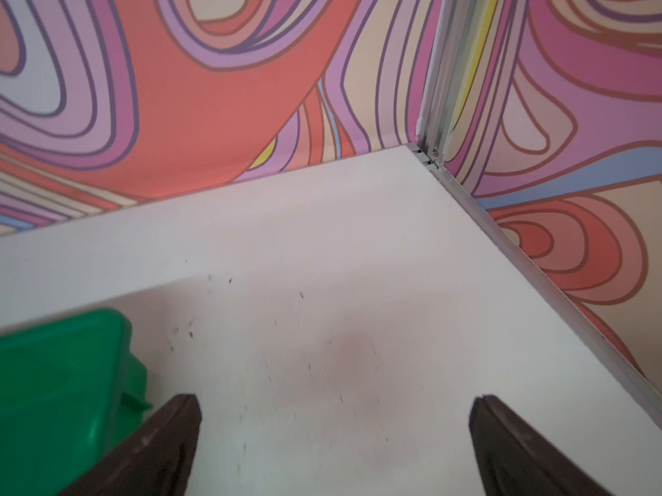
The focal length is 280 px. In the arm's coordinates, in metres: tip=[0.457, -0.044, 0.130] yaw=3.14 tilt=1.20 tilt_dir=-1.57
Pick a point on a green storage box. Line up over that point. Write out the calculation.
Green storage box: at (49, 385)
Where the gripper would land: (346, 467)
Gap right in the image ≈ -0.207 m
Gap up in the image ≈ 0.040 m
Image right, in the arm's axes = (cos(yaw), sin(yaw)) = (cos(3.14), sin(3.14)) = (-1.000, 0.002)
Image up, in the arm's axes = (-sin(yaw), cos(yaw)) = (-0.002, -1.000)
Move = gap right · image right + gap up · image up = -0.207 · (-1.000, 0.002) + 0.040 · (-0.002, -1.000) = (0.207, -0.040) m
Target = tip + move = (0.457, -0.044) + (0.207, -0.040) = (0.664, -0.084) m
Distance to move = √(0.207² + (-0.040)²) = 0.211 m
Lined up before moving (within 0.02 m)? 0.211 ≥ 0.02, so no
